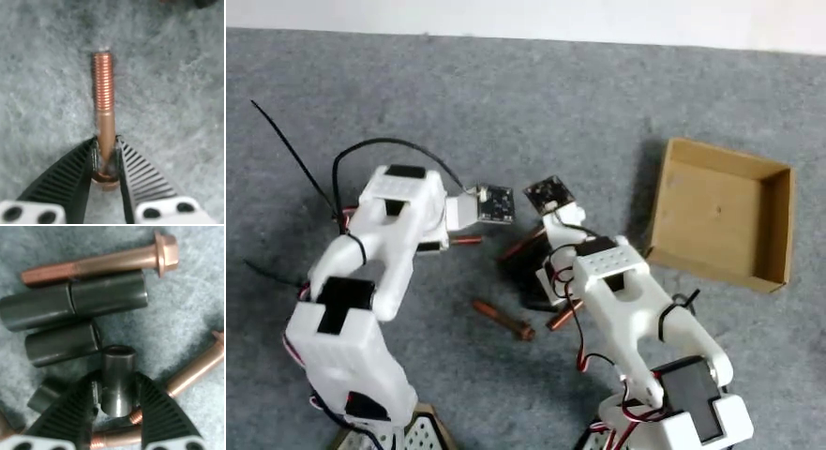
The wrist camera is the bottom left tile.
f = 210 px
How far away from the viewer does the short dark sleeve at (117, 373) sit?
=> It's about 0.100 m away.
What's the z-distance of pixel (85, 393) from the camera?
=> Roughly 0.098 m.
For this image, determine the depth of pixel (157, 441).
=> Depth: 0.076 m.
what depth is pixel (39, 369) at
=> 0.119 m or so.
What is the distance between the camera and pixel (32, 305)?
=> I'd say 0.096 m.
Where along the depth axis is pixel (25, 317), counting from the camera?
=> The camera is 0.098 m from pixel (25, 317).
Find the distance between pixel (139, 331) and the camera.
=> The depth is 0.110 m.
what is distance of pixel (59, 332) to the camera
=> It's about 0.101 m away.
